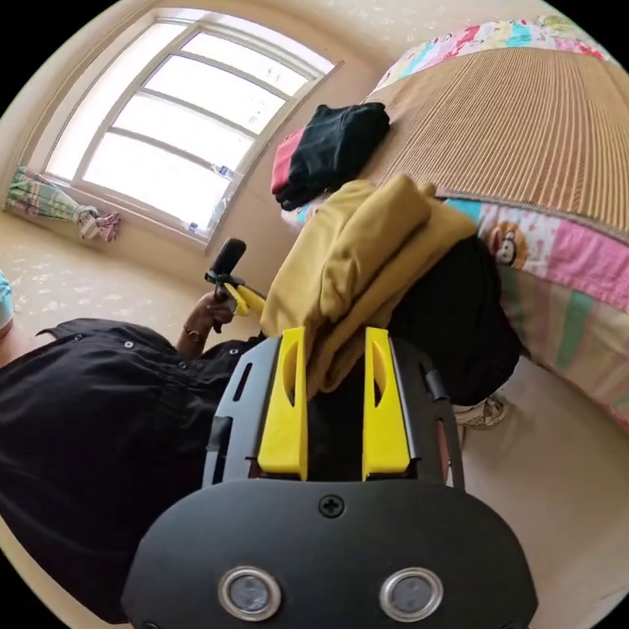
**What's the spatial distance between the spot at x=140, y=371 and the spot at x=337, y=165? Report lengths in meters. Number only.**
0.636

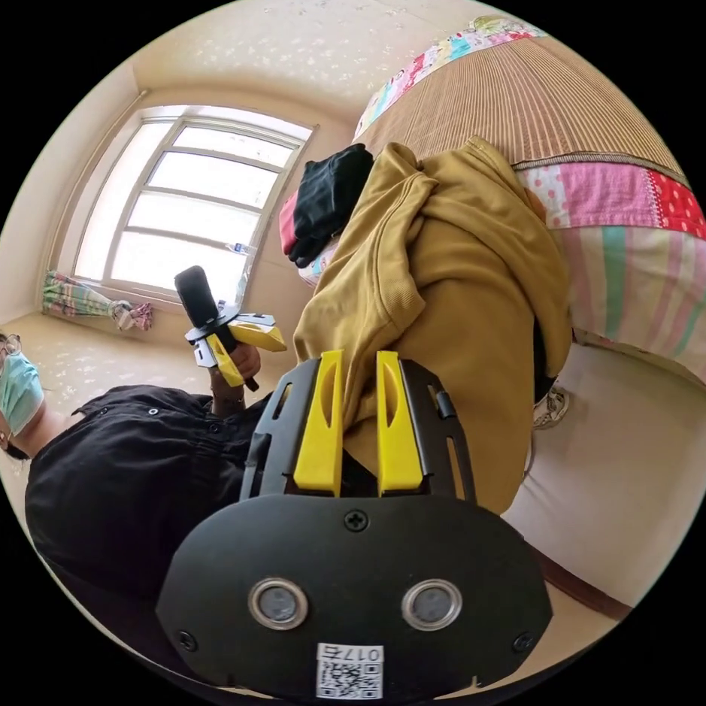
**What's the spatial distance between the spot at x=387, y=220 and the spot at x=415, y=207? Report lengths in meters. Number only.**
0.034

